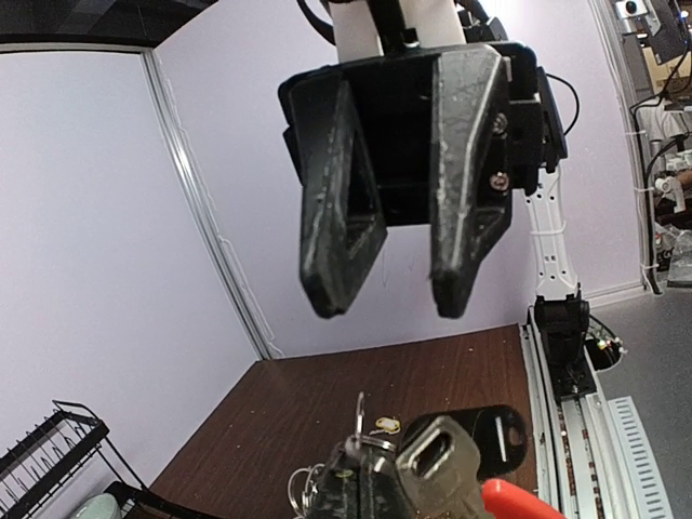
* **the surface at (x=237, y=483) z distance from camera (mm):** 538
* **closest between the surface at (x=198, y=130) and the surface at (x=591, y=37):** surface at (x=591, y=37)
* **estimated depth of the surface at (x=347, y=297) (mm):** 92
